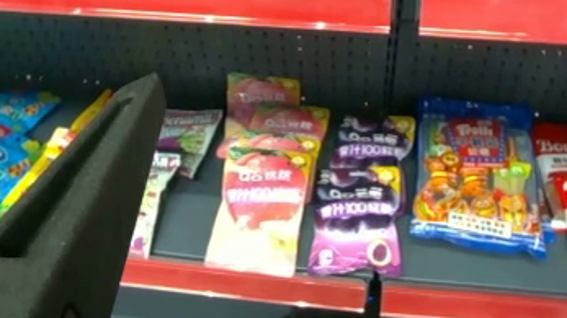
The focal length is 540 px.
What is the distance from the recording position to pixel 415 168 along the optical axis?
702 mm

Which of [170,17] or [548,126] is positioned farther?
[548,126]

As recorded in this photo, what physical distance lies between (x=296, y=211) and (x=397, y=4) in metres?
0.37

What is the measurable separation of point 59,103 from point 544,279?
72.7 centimetres

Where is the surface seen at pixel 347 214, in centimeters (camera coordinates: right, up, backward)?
(8.1, -6.8, -66.9)

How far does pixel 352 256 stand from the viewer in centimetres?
63.5

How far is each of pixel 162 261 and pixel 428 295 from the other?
0.31 m

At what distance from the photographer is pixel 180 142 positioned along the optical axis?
0.76 metres

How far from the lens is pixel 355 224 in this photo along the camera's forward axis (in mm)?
659

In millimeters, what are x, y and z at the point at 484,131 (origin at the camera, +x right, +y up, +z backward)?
(274, 37, -708)

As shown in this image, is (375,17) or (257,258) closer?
(375,17)

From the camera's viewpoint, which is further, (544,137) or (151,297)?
(151,297)

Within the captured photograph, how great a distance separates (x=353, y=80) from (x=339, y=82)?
2.2cm

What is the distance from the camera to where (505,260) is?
62.3 centimetres

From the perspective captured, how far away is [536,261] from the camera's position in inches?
24.39

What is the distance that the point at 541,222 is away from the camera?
63.6 cm

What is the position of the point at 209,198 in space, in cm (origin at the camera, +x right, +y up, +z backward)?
(-9.1, -5.0, -71.8)

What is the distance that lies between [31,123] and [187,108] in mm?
220

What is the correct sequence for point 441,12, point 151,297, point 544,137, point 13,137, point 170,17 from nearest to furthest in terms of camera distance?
point 441,12, point 170,17, point 544,137, point 13,137, point 151,297

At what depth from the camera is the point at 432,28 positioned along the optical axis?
333 millimetres

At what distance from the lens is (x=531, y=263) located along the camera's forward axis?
0.62m

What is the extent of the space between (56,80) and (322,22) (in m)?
0.67

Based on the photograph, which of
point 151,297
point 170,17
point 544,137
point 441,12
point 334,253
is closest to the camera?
point 441,12
